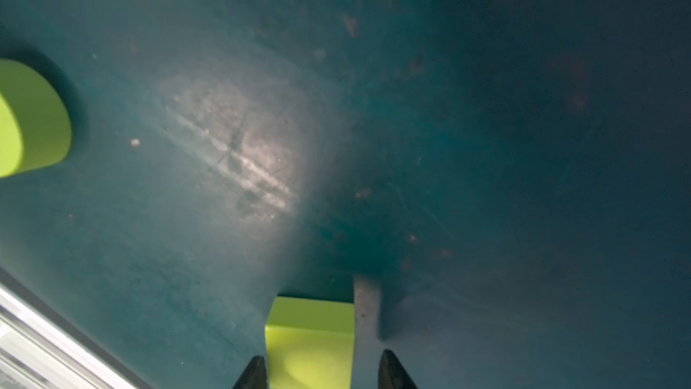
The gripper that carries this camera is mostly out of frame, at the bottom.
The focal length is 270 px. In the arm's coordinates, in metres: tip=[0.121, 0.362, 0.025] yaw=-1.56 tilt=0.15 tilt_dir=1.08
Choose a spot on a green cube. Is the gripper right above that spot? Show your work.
Green cube: pixel (310, 327)
Going straight down, the gripper lands at: (312, 369)
Gap right in the image ≈ -0.001 m
Gap up in the image ≈ 0.019 m
Image right, in the arm's axes = (cos(yaw), sin(yaw)) = (cos(-1.56), sin(-1.56)) = (0.011, -1.000)
Image up, in the arm's axes = (-sin(yaw), cos(yaw)) = (1.000, 0.011)
Move = gap right × image right + gap up × image up = -0.001 × (0.011, -1.000) + 0.019 × (1.000, 0.011) = (0.019, 0.001) m
Target = tip + move = (0.121, 0.362) + (0.019, 0.001) = (0.140, 0.363) m
Length of the move = √(0.019² + 0.001²) = 0.019 m
Lined up (within 0.02 m)? 0.019 < 0.02, so yes
